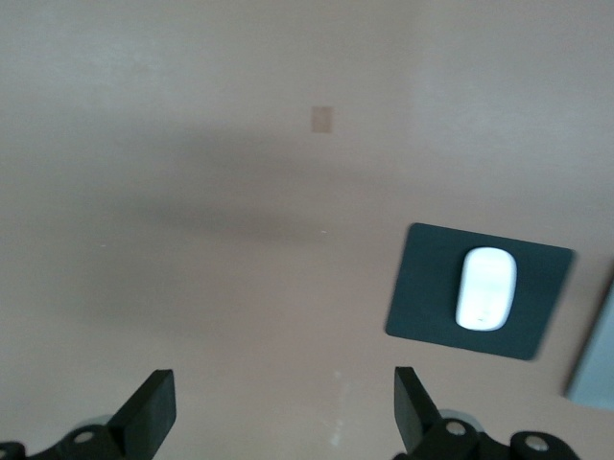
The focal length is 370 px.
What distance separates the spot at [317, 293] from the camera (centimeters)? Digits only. 50.1
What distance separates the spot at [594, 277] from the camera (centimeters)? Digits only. 45.7
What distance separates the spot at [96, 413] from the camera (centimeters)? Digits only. 60.5
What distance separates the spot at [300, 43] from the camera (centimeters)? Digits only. 41.3
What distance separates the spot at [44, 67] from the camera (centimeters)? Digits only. 45.0
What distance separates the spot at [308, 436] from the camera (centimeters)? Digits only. 57.4
